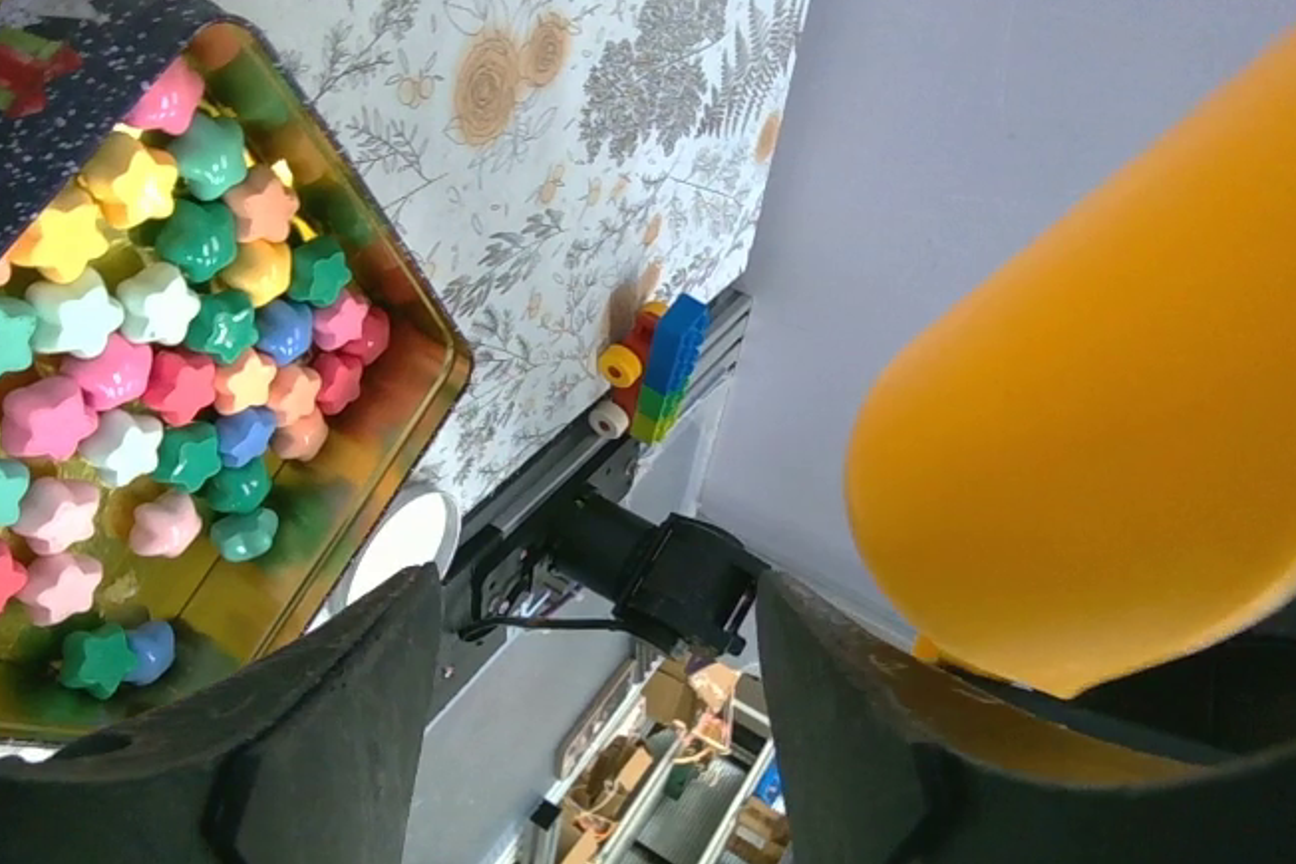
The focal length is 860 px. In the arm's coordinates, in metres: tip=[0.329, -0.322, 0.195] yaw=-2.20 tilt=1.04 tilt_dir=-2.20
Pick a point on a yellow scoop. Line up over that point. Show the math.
Yellow scoop: at (1135, 428)
Going straight down, the gripper lands at: (13, 286)
Offset right in the image ≈ 0.006 m
Offset up in the image ≈ 0.065 m, ignoring height (the point only appears below the landing spot because of the viewpoint)
Image right, in the arm's axes = (cos(yaw), sin(yaw)) = (cos(-2.20), sin(-2.20)) = (-0.589, -0.808)
Image up, in the arm's axes = (-sin(yaw), cos(yaw)) = (0.808, -0.589)
Move = offset right × image right + offset up × image up = 0.006 × (-0.589, -0.808) + 0.065 × (0.808, -0.589) = (0.049, -0.043) m
Target = tip + move = (0.329, -0.322) + (0.049, -0.043) = (0.378, -0.365) m
Length of the move = √(0.049² + (-0.043)²) = 0.065 m
Lined up before moving (within 0.02 m)? 0.065 ≥ 0.02, so no
